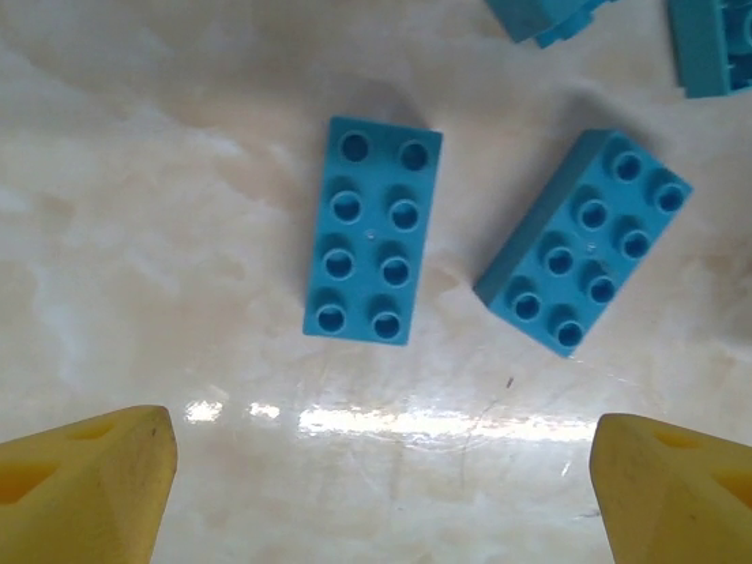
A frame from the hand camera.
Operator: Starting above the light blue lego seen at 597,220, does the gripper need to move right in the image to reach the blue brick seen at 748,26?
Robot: yes
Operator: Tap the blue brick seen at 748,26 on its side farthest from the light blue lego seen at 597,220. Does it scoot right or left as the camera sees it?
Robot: left
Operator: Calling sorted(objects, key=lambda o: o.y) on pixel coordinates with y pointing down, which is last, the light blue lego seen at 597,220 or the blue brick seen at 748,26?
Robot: the light blue lego
